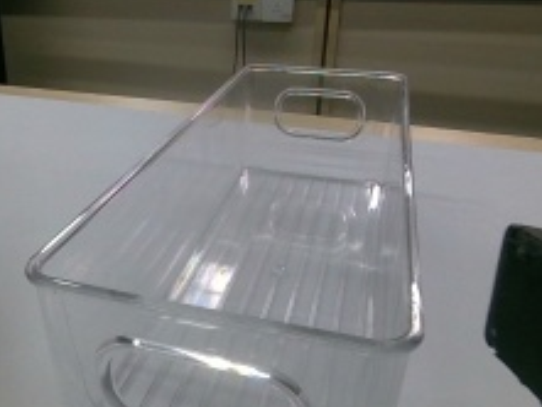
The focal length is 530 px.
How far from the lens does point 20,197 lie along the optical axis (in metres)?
0.323

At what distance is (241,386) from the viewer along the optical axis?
19.6 centimetres

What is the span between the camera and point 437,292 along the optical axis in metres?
0.268

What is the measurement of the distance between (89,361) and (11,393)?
71mm

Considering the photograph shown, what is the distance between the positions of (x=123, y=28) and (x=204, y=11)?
257 mm

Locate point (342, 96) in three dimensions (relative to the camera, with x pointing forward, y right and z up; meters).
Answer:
(0.346, 0.043, 0.067)

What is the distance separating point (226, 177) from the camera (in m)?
0.329

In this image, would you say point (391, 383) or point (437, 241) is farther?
point (437, 241)

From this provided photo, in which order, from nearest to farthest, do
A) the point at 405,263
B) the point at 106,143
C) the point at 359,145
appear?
1. the point at 405,263
2. the point at 359,145
3. the point at 106,143

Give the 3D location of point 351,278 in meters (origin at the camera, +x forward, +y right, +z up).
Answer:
(0.272, 0.038, -0.037)

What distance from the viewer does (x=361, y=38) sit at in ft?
4.859

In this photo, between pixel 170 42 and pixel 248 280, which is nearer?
pixel 248 280

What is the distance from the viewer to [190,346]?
0.130 metres

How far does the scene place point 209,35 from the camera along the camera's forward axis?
1.514 m

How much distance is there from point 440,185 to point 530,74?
1.238m

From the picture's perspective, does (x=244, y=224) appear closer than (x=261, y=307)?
No

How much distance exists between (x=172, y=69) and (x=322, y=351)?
154.6 cm

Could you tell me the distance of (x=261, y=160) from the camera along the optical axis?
368 mm

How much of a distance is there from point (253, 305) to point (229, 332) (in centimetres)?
12.1

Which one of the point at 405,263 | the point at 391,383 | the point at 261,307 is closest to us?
the point at 391,383

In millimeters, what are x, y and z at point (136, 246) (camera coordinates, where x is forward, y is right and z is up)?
(203, -53, -17)

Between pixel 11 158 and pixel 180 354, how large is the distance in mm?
310

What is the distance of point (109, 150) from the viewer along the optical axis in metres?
0.400
